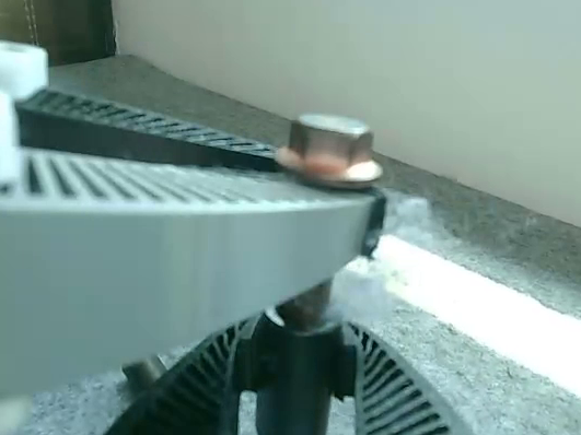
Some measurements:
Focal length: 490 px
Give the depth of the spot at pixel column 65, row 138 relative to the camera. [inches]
3.5 inches.
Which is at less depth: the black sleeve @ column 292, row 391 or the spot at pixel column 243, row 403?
The black sleeve @ column 292, row 391.
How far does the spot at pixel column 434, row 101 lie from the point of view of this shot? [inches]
18.5 inches.
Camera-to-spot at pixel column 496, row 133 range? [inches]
17.5 inches.
